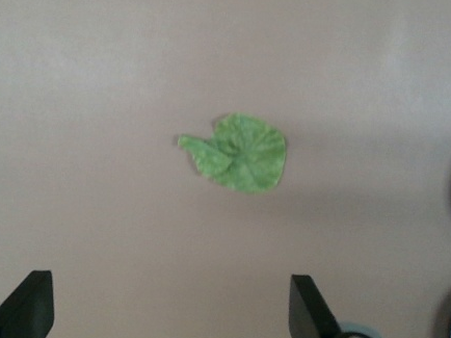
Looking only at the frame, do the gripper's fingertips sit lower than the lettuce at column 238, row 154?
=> Yes.
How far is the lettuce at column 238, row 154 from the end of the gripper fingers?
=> 397 millimeters.
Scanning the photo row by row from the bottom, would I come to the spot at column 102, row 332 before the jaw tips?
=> Yes.
